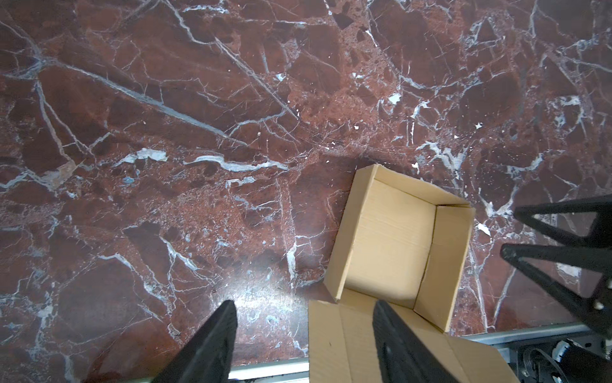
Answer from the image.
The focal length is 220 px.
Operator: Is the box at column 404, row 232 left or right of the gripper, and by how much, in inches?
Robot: 5.9 inches to the right to line up with the box at column 404, row 232.
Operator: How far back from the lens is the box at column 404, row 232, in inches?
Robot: That's 12.4 inches.
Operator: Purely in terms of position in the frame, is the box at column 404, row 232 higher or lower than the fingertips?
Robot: The box at column 404, row 232 is higher in the frame.
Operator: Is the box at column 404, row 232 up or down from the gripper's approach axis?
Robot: For pointing at the box at column 404, row 232, the required vertical shift in the tool frame is down.
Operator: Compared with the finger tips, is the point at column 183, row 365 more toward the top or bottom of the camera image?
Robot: The point at column 183, row 365 is nearer the bottom of the camera image than the finger tips.
